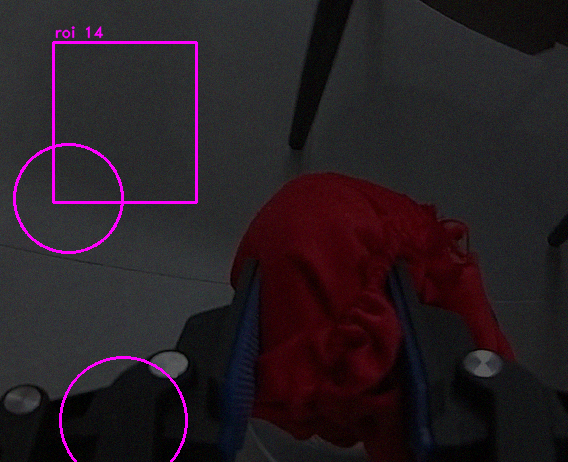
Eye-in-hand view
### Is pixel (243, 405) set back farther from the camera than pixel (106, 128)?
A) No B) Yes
A)

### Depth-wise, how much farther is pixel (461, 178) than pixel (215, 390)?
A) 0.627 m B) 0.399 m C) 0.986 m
A)

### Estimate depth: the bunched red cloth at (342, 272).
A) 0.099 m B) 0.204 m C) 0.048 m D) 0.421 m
A)

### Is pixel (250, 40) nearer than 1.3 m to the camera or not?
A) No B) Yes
B)

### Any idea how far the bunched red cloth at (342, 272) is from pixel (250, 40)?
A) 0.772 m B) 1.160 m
A)

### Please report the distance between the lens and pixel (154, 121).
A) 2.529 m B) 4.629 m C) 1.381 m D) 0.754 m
D)

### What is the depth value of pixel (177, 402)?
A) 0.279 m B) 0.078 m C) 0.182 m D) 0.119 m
B)

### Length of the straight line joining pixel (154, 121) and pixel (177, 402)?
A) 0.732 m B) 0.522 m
A)

